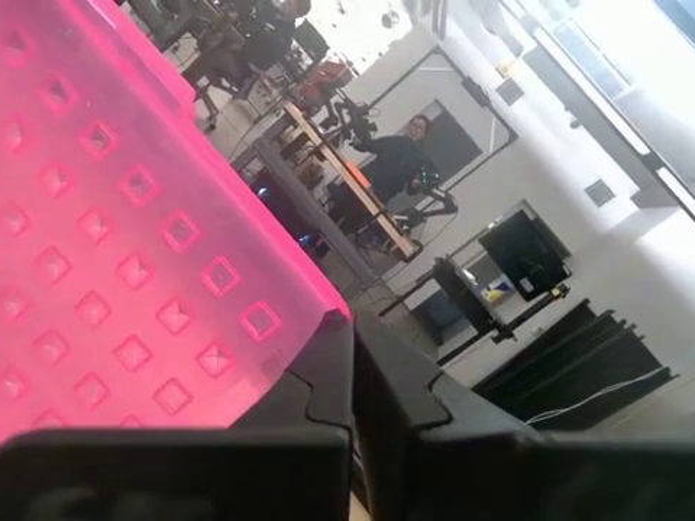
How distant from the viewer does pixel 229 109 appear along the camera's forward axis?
3.544 metres

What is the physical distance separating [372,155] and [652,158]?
1.935 metres

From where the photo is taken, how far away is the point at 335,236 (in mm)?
3485

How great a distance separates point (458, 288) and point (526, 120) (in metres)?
1.371

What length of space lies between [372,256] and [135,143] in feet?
11.385

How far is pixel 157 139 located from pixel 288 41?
12.480ft

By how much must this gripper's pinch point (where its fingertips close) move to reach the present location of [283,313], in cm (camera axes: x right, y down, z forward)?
(-1.7, -0.5, 1.1)

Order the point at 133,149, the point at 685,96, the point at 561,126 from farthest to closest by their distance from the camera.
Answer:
1. the point at 561,126
2. the point at 685,96
3. the point at 133,149

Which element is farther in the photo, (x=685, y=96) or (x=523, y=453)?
(x=685, y=96)

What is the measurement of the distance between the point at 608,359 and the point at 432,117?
7.546 ft

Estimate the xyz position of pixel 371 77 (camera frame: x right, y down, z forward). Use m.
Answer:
(0.175, -1.391, 3.591)

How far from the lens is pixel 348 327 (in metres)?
0.091

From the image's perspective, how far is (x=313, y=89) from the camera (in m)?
3.563

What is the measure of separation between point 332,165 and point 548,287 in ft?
5.621

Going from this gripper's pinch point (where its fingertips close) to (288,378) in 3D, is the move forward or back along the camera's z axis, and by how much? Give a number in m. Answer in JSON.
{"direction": "back", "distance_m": 0.039}

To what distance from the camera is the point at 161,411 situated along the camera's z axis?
0.410 ft

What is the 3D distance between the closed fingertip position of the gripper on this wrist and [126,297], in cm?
6.0

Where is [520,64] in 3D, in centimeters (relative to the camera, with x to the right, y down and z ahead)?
(127.7, -145.9, 360.0)

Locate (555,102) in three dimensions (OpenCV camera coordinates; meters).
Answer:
(1.522, -1.170, 3.596)

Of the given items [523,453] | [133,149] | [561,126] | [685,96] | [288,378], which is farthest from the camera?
[561,126]

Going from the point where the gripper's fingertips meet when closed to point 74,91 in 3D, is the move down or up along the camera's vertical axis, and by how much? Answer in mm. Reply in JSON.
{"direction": "up", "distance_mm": 60}

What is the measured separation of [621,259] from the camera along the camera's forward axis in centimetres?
365.4

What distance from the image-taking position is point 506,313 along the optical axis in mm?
3422

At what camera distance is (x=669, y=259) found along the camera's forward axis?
3624 millimetres

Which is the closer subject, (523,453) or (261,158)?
(523,453)

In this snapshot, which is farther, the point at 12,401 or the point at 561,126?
the point at 561,126

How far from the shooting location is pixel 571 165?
3.622 meters
